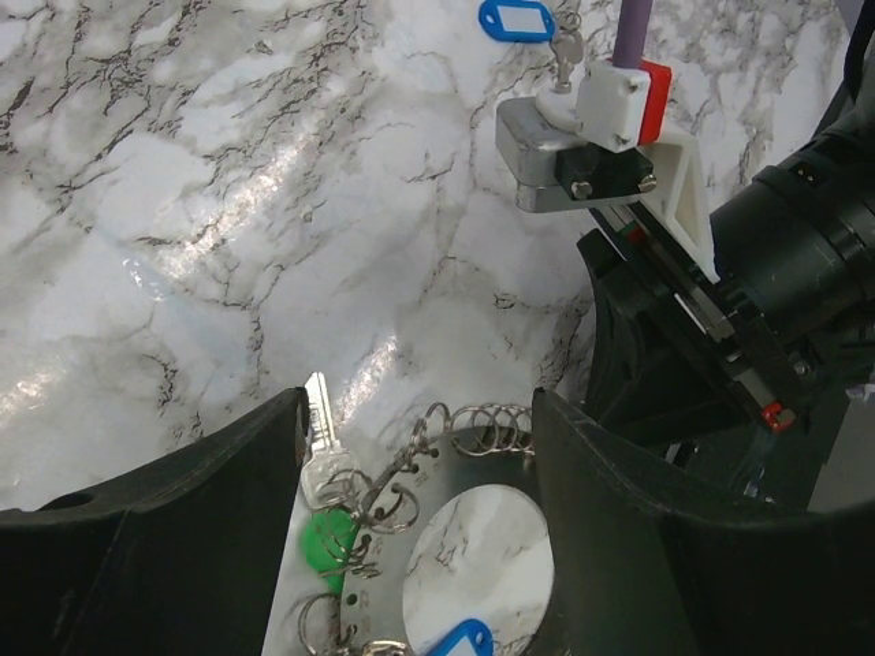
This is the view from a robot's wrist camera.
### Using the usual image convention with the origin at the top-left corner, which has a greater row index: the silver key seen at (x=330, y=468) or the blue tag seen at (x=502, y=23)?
the silver key

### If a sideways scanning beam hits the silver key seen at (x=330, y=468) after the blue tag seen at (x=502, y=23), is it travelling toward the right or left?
left

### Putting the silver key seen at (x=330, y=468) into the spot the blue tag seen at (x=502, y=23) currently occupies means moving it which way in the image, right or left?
right

